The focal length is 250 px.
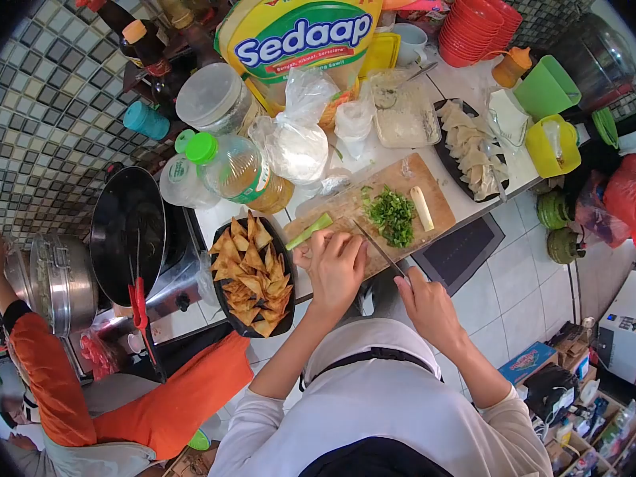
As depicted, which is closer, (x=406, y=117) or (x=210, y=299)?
(x=406, y=117)

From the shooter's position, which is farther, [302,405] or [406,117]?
[406,117]

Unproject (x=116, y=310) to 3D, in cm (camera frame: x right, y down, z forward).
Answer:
(-64.3, 22.1, 55.5)

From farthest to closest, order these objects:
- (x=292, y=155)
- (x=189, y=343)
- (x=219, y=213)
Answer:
1. (x=189, y=343)
2. (x=219, y=213)
3. (x=292, y=155)

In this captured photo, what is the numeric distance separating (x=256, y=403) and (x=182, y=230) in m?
0.434

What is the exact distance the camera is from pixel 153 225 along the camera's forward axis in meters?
0.522

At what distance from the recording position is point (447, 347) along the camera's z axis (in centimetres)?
26.2

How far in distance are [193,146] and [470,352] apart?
409 millimetres

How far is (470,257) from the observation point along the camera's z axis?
1216 mm

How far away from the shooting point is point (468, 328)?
49.39 inches

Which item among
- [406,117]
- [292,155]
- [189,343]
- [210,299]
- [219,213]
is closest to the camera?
[292,155]

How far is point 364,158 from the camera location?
42.1 cm

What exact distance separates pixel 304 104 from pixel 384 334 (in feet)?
1.293

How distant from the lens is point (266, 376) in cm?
33.3

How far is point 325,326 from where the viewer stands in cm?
32.5

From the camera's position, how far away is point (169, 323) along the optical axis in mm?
668

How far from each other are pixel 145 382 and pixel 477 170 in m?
1.052

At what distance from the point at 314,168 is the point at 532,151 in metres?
0.496

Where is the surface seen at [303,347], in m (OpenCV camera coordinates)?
(-0.021, 0.159, 0.331)

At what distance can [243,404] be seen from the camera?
288 millimetres

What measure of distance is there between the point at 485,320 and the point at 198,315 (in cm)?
155.4

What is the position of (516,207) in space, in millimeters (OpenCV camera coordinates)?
(1277, -211, 1186)
